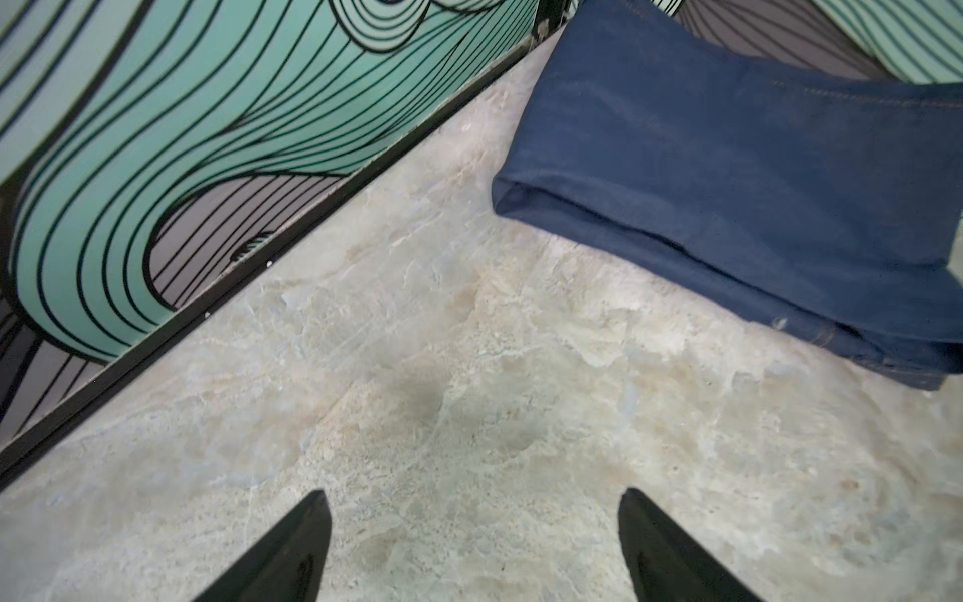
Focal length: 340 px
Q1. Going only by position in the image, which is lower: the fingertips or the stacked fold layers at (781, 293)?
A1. In the image, the fingertips appear lower than the stacked fold layers at (781, 293).

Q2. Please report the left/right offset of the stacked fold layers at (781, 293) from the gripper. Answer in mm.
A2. Best guess: 196 mm to the right.

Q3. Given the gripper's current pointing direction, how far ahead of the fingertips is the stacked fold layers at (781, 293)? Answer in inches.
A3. Approximately 5.3 in.

